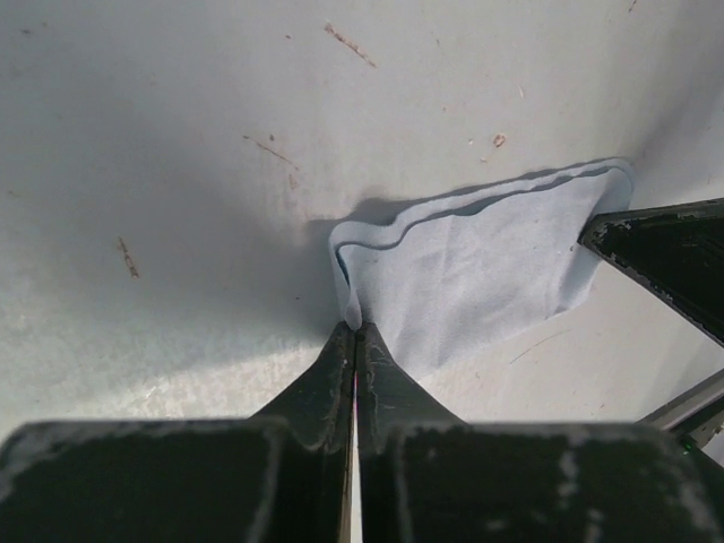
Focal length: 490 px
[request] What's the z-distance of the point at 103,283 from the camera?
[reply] roughly 4.1 inches
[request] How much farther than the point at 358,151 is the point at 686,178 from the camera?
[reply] roughly 3.6 inches
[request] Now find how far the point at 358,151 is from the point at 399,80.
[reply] roughly 0.8 inches
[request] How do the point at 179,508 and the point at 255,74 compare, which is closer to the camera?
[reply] the point at 179,508
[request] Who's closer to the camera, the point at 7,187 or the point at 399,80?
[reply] the point at 7,187
